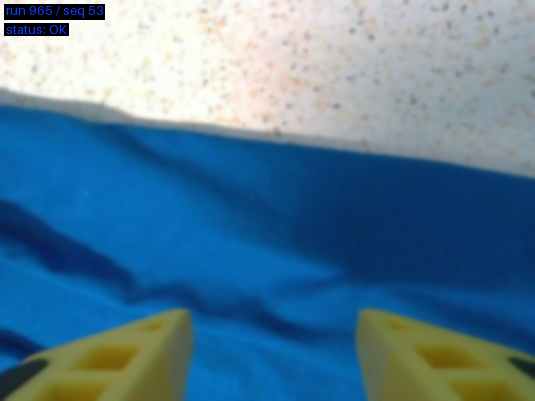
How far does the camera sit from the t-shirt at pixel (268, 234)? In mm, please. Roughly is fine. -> Roughly 147 millimetres from the viewpoint.
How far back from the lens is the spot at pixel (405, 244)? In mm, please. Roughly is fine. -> Close to 131 millimetres.
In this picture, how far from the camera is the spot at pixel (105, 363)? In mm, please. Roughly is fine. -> It's roughly 72 millimetres from the lens.
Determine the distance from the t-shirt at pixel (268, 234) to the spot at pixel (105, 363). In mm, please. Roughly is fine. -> Around 86 millimetres.
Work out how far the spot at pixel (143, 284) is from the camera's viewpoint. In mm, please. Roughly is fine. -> Somewhere near 166 millimetres.
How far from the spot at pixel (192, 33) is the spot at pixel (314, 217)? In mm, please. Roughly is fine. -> Roughly 108 millimetres in a straight line.
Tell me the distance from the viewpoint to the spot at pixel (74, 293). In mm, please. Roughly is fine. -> Roughly 179 millimetres from the viewpoint.
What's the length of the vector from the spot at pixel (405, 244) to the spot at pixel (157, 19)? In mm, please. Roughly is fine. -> Estimated: 160 millimetres.
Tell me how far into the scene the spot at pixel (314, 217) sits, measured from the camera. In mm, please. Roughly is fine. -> It's 141 millimetres away.
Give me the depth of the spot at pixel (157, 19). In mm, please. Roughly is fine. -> The spot at pixel (157, 19) sits about 165 millimetres away.
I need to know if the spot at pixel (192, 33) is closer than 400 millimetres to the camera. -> Yes.
